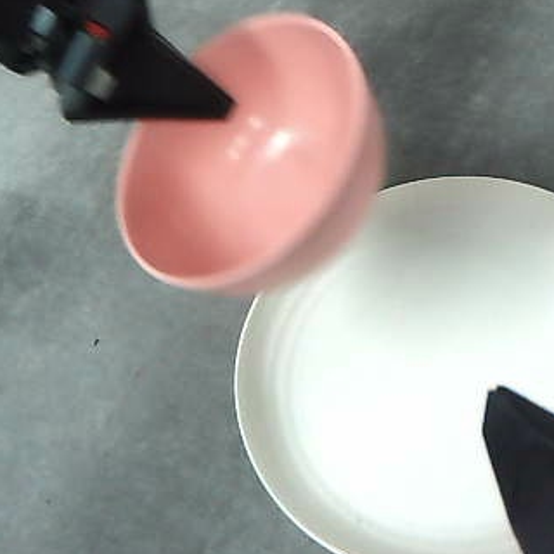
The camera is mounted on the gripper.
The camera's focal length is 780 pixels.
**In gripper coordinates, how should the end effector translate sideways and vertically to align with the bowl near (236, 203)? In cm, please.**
Move 2.0 cm to the right and 6.1 cm down.

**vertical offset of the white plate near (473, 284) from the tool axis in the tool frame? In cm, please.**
The gripper should go 10.0 cm down.

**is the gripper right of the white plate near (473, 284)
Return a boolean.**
False

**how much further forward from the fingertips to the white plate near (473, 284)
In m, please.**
It's 0.257 m.

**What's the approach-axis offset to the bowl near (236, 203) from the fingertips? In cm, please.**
Still 27.0 cm.

